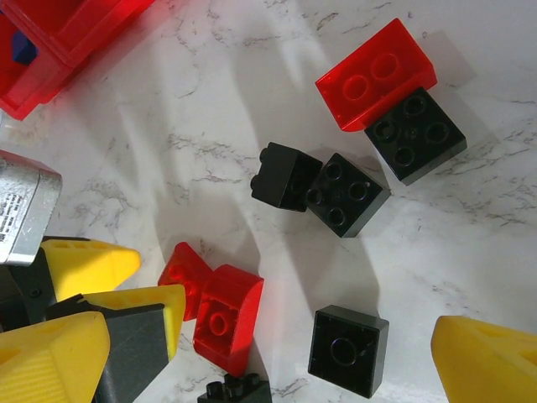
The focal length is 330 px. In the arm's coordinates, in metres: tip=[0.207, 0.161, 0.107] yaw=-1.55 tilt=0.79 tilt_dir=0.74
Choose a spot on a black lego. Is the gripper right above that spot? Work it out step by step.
Black lego: at (348, 348)
Spot straight below the gripper: (372, 293)
Gap right in the picture ≈ -0.005 m
Gap up in the picture ≈ -0.023 m
Picture right, in the arm's axes = (cos(yaw), sin(yaw)) = (cos(-1.55), sin(-1.55)) = (0.021, -1.000)
Picture up, in the arm's axes = (-sin(yaw), cos(yaw)) = (1.000, 0.021)
Move = gap right * picture right + gap up * picture up = -0.005 * (0.021, -1.000) + (-0.023) * (1.000, 0.021) = (-0.023, 0.005) m
Target = tip + move = (0.207, 0.161) + (-0.023, 0.005) = (0.184, 0.166) m
Distance to move = sqrt((-0.023)^2 + 0.005^2) = 0.024 m
Lined up (within 0.02 m)? 0.024 >= 0.02, so no
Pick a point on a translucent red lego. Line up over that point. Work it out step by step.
Translucent red lego: at (376, 74)
Spot straight below the gripper: (372, 293)
Gap right in the picture ≈ 0.014 m
Gap up in the picture ≈ 0.107 m
Picture right, in the arm's axes = (cos(yaw), sin(yaw)) = (cos(-1.55), sin(-1.55)) = (0.021, -1.000)
Picture up, in the arm's axes = (-sin(yaw), cos(yaw)) = (1.000, 0.021)
Move = gap right * picture right + gap up * picture up = 0.014 * (0.021, -1.000) + 0.107 * (1.000, 0.021) = (0.107, -0.012) m
Target = tip + move = (0.207, 0.161) + (0.107, -0.012) = (0.314, 0.149) m
Distance to move = sqrt(0.107^2 + (-0.012)^2) = 0.108 m
Already lined up (within 0.02 m)? 0.108 >= 0.02, so no
